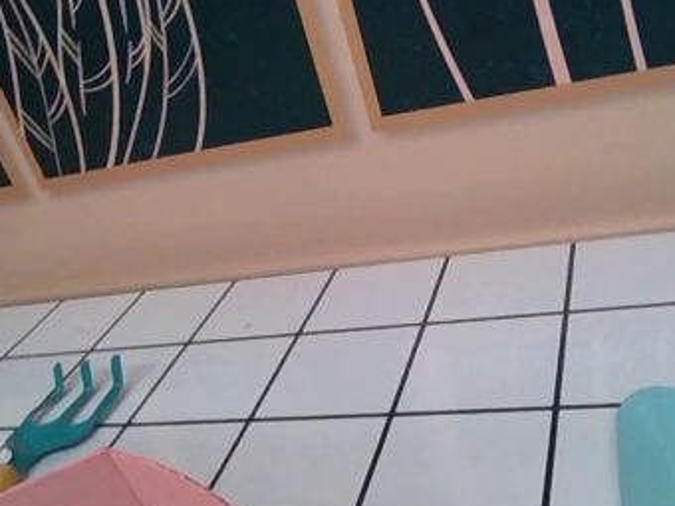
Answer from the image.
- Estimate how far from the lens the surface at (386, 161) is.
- 66.1 centimetres
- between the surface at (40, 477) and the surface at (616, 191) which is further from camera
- The surface at (616, 191)
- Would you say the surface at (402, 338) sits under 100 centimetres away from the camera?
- Yes
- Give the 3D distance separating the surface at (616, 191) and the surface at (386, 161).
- 18.6 centimetres
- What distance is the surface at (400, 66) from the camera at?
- 62.0 centimetres
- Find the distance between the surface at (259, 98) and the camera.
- 67.0 centimetres
